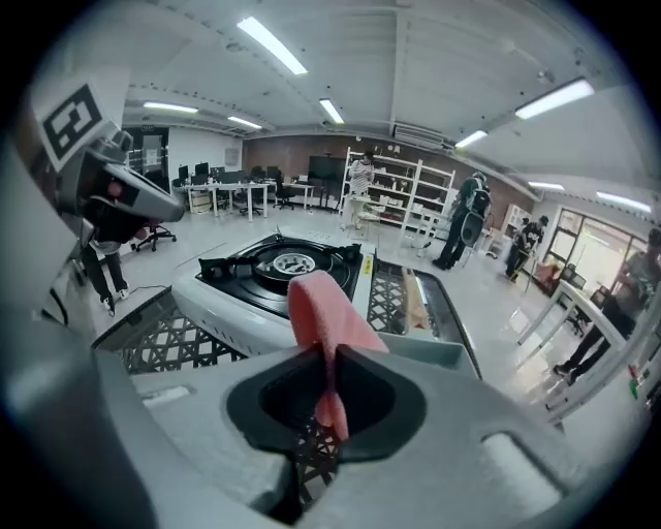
- pixel column 231, row 165 or pixel column 444, row 150 nearer to camera
- pixel column 444, row 150
- pixel column 233, row 147 or pixel column 205, row 163 nearer to camera
- pixel column 205, row 163
- pixel column 220, row 217 or pixel column 282, row 284 nearer to camera
- pixel column 282, row 284
